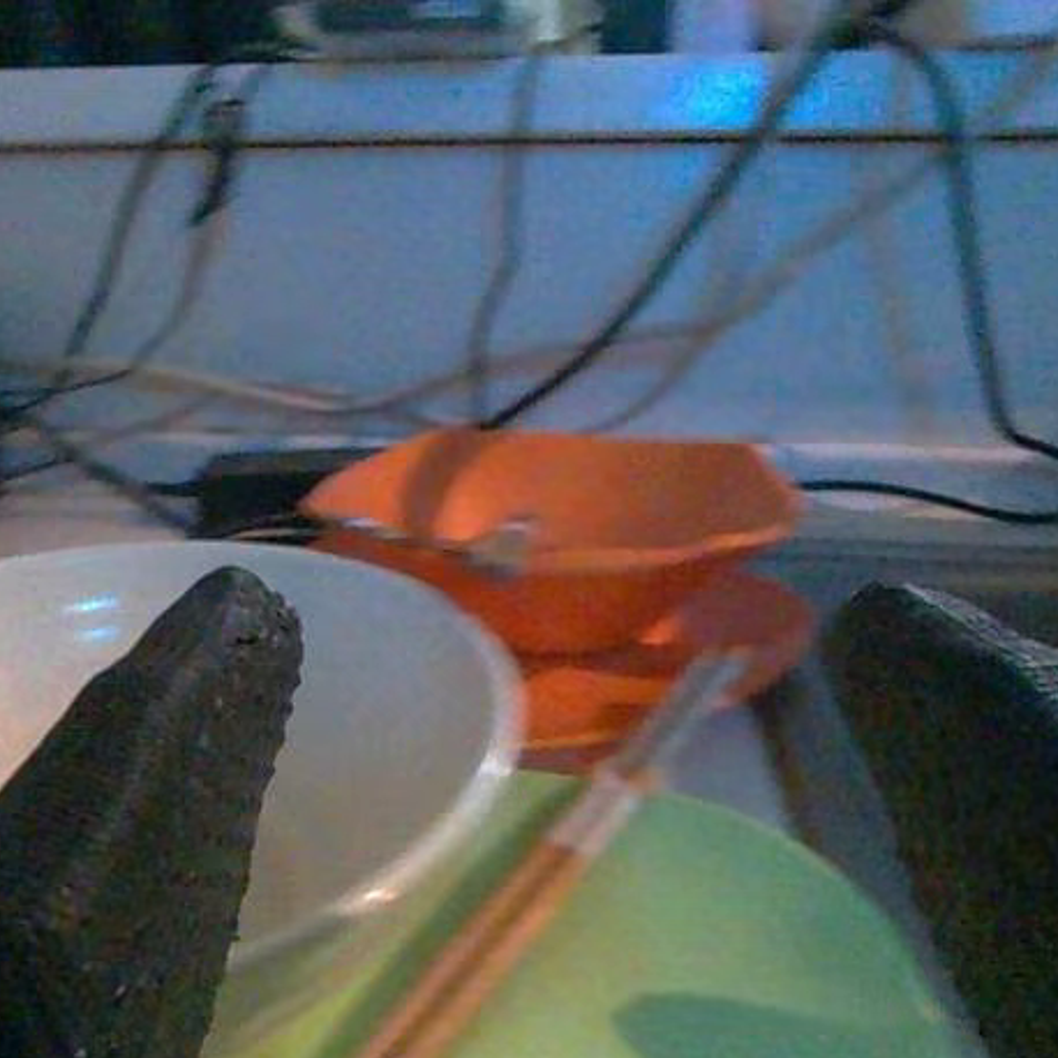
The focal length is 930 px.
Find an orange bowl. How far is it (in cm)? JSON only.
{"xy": [437, 483], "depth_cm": 42.9}
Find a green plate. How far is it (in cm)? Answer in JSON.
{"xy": [714, 971], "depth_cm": 20.5}
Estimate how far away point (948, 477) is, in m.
0.510
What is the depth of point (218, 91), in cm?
46.5
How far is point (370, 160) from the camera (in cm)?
47.9
